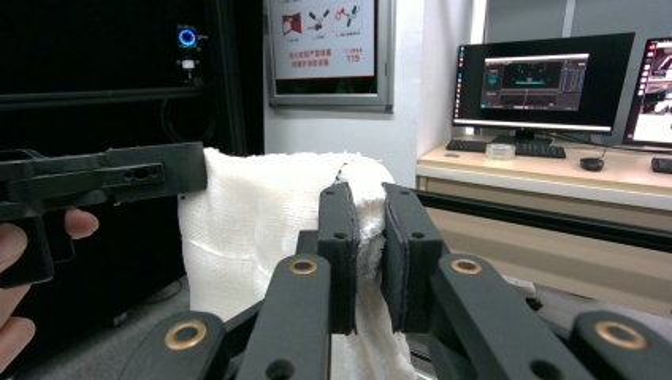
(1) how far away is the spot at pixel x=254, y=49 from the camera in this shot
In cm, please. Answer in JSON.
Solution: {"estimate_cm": 140.5}
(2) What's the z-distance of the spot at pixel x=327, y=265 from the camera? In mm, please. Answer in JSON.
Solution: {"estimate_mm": 71}
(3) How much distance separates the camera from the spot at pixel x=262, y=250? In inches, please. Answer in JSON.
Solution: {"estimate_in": 6.5}
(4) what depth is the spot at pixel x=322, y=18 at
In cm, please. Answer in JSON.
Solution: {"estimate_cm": 135.0}
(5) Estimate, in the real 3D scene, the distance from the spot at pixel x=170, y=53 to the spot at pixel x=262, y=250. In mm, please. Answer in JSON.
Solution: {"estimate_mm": 1417}
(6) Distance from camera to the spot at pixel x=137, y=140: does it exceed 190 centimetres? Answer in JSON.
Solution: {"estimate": false}
